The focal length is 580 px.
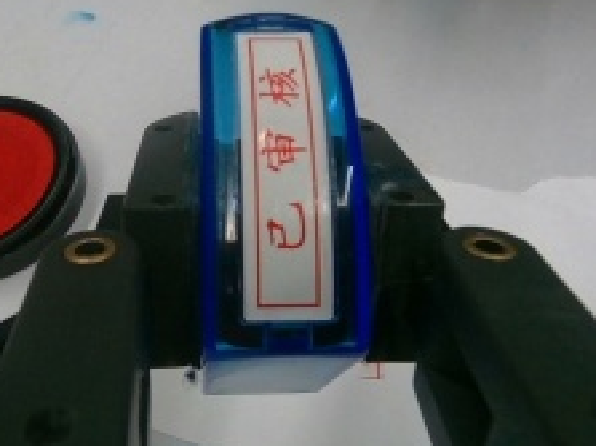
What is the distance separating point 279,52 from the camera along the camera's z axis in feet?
0.32

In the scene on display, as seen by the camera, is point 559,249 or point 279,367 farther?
point 559,249

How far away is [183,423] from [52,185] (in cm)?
8.4

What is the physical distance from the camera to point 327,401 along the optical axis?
16.4 centimetres

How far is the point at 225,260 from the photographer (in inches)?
3.40

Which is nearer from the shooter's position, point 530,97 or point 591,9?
point 530,97

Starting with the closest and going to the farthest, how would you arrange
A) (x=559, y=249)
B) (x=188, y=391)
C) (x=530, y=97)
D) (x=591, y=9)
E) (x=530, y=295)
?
(x=530, y=295) → (x=188, y=391) → (x=559, y=249) → (x=530, y=97) → (x=591, y=9)

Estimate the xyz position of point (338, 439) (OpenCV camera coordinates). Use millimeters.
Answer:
(10, 58, 159)

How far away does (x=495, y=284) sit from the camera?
0.247ft

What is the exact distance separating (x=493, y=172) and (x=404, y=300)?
0.13 m

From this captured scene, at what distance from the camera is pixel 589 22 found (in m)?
0.24

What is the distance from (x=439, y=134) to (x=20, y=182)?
0.475 ft

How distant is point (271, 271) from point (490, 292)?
0.098ft

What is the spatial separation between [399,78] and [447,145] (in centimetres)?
3.4

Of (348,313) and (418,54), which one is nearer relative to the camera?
(348,313)

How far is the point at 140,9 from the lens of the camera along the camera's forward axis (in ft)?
0.78

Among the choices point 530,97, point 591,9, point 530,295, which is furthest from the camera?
point 591,9

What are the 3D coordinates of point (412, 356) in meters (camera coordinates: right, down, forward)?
(0.018, 0.021, 0.096)

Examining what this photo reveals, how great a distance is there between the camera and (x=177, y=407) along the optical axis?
16.0 centimetres

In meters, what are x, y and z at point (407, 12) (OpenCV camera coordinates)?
(0.045, -0.088, 0.243)

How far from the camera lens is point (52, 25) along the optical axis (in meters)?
0.23

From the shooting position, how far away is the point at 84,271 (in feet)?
0.23
